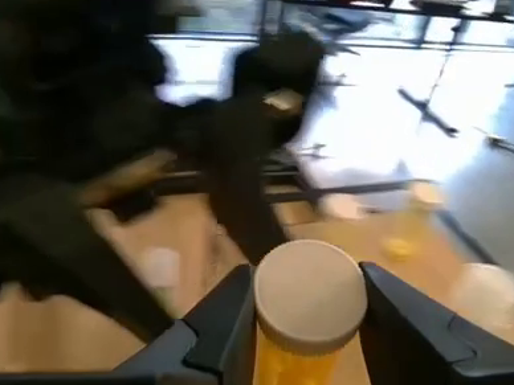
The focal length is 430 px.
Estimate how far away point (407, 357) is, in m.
0.07
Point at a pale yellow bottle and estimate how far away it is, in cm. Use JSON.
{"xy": [308, 275], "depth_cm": 9.3}
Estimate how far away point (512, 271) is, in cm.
190.4
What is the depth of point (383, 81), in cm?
350.7
